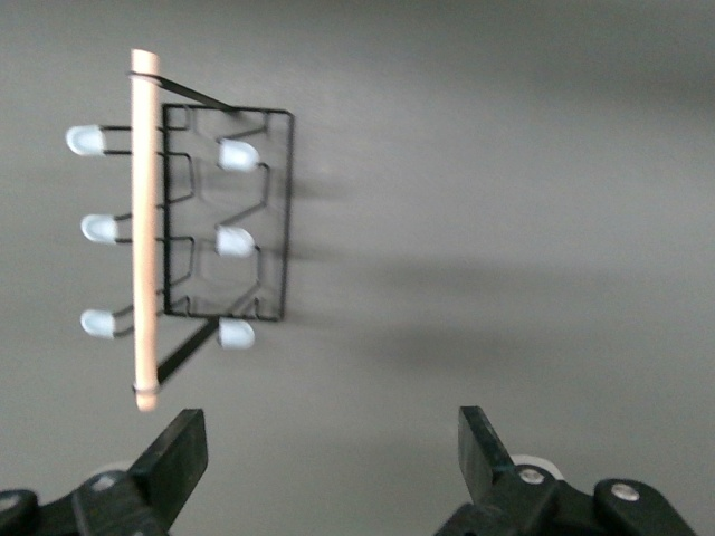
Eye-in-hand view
**Question:** What's the distance to pixel 249,68 from the camera position?
(A) 43.6cm
(B) 75.5cm
**Answer:** (A) 43.6cm

**Question:** From where this photo was taken, how far away is pixel 173,399?
(A) 51.0cm
(B) 105.9cm
(C) 219.8cm
**Answer:** (A) 51.0cm

**Question:** How far away does pixel 669,228 sit from the point where this was shot?
(A) 46.1cm
(B) 22.0cm
**Answer:** (A) 46.1cm

**Question:** Next, the distance between pixel 651,331 and pixel 694,131.
(A) 60.3cm
(B) 30.4cm
(C) 42.9cm
(D) 21.6cm
**Answer:** (D) 21.6cm

**Question:** Is the gap between the camera and pixel 260,121 smaller than 18cm?
(A) Yes
(B) No
**Answer:** (B) No

**Question:** Not the pixel distance, the real one: how far is pixel 520,57 from pixel 669,228?
(A) 24.3cm
(B) 52.4cm
**Answer:** (A) 24.3cm

**Question:** Camera distance of pixel 651,331?
(A) 28.6cm
(B) 48.5cm
**Answer:** (B) 48.5cm

